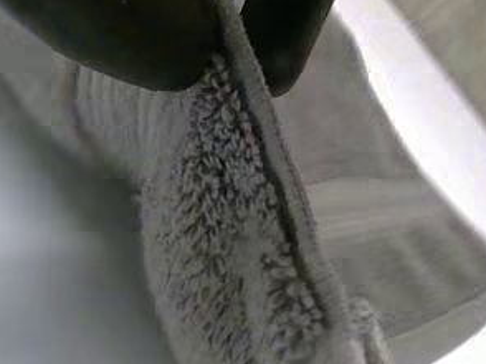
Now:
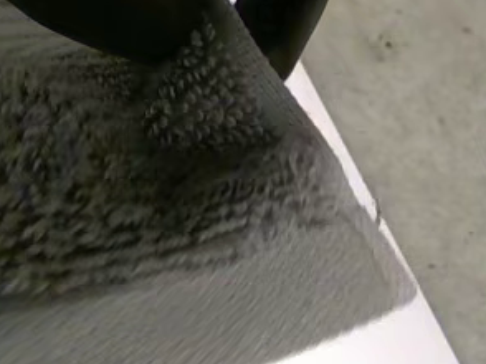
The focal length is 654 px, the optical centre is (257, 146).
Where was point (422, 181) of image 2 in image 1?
out of view
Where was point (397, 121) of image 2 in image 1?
out of view
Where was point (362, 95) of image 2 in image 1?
out of view
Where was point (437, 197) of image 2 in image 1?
out of view
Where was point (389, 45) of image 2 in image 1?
out of view
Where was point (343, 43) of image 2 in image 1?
out of view
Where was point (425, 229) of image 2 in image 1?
out of view
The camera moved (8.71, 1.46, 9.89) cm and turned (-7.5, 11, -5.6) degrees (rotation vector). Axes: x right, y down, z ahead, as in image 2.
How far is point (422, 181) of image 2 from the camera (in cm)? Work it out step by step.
In image 1: out of view, so can't triangulate
Estimated depth ≈ 56.4 cm
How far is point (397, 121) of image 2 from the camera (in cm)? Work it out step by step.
In image 1: out of view, so can't triangulate
Estimated depth ≈ 57.1 cm
